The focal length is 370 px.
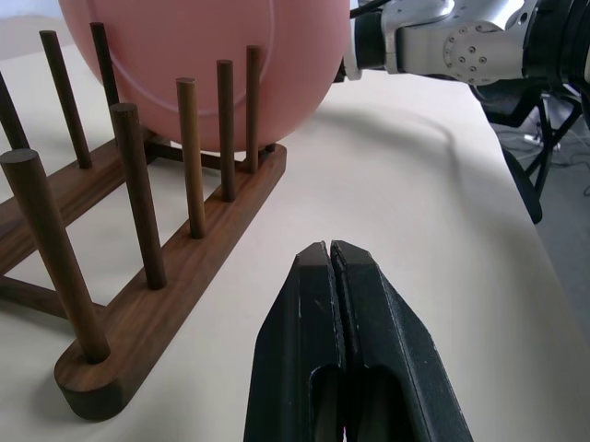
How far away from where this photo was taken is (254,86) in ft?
0.719

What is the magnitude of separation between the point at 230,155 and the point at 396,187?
0.146 meters

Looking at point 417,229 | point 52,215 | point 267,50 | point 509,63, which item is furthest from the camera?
point 509,63

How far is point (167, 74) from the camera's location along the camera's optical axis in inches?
9.28

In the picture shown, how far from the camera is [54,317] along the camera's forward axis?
166 mm

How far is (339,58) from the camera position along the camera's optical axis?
0.223 metres

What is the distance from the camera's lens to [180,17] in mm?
212

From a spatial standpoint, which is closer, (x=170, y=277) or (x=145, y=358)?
(x=145, y=358)

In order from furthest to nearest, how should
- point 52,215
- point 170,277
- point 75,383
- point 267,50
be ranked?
1. point 267,50
2. point 170,277
3. point 75,383
4. point 52,215

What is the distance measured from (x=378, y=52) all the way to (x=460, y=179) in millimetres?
144

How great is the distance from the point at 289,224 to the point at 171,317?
0.338 ft

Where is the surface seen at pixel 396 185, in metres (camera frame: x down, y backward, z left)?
(-0.029, -0.294, -0.081)

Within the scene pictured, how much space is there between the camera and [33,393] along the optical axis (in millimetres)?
138

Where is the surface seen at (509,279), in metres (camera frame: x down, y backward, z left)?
(0.035, -0.216, -0.127)

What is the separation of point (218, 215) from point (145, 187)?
0.078 meters

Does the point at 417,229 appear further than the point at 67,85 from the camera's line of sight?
Yes

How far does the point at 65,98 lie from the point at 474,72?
0.319m

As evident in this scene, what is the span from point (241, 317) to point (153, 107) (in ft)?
0.540

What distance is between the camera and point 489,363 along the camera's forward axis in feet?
0.549

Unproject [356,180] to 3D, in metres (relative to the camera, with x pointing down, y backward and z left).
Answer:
(-0.033, -0.294, -0.049)

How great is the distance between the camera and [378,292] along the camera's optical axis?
73 millimetres

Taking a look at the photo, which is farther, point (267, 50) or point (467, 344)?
point (267, 50)

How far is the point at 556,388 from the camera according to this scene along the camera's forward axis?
0.160 metres
